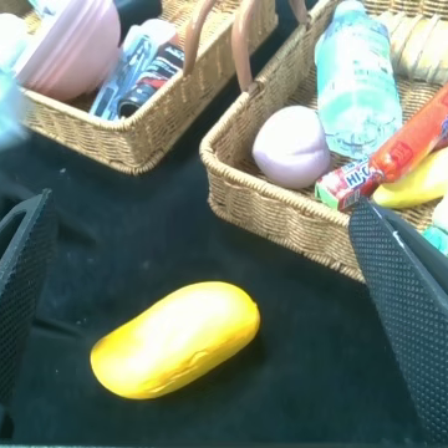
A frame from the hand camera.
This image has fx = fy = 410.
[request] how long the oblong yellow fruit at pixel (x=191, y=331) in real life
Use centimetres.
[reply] Approx. 11.3 centimeters.
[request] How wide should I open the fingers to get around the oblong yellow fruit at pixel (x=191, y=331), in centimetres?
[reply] Approx. 5.6 centimeters.
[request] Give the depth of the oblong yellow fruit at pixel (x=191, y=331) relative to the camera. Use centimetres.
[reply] Approx. 26.4 centimeters.
